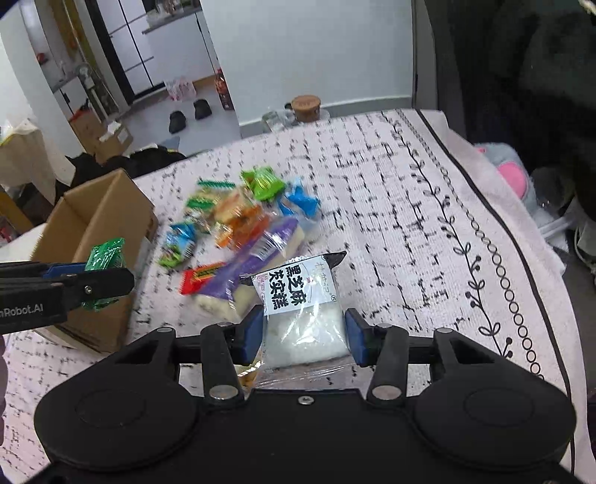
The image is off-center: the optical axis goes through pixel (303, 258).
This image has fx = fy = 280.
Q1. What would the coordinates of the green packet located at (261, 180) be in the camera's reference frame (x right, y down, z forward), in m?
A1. (-0.051, -0.074, 0.312)

